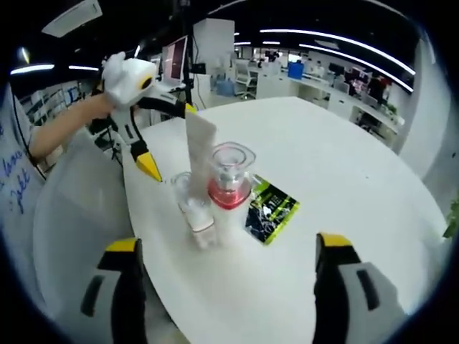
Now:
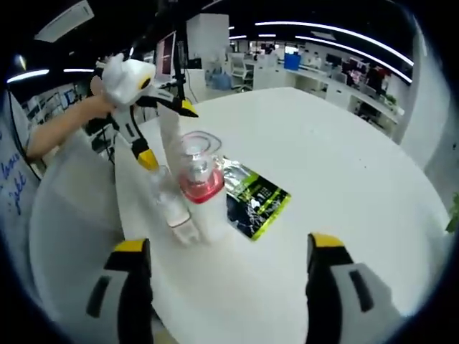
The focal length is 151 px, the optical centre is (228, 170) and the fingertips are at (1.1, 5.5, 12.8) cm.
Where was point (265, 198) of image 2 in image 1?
[276, 205]
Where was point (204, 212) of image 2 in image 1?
[230, 218]
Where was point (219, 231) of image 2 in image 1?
[235, 236]
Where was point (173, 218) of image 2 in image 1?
[198, 223]
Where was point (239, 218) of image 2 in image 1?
[252, 223]
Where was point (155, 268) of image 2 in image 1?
[168, 269]
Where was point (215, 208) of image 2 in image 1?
[239, 214]
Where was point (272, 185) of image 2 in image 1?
[282, 193]
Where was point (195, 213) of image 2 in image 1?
[220, 219]
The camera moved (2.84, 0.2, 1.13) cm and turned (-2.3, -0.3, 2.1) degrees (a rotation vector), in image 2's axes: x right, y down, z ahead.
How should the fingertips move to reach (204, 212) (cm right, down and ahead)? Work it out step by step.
In image 1: (230, 218)
Lens distortion: too large to triangulate
Estimated depth ≈ 14.6 cm
Right of the camera ≈ -2.5 cm
Down from the camera ≈ 4.2 cm
From the fingertips = (right, down, depth) - fingertips = (-2.5, 4.2, 14.6) - (1.1, 5.5, 12.8) = (-3.6, -1.3, 1.8) cm
Between the fingers? no
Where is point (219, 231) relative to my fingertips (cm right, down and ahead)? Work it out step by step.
In image 1: (235, 236)
Lens distortion: too large to triangulate
Estimated depth ≈ 19.7 cm
Right of the camera ≈ -1.3 cm
Down from the camera ≈ 8.5 cm
From the fingertips = (right, down, depth) - fingertips = (-1.3, 8.5, 19.7) - (1.1, 5.5, 12.8) = (-2.4, 3.0, 6.9) cm
Between the fingers? no
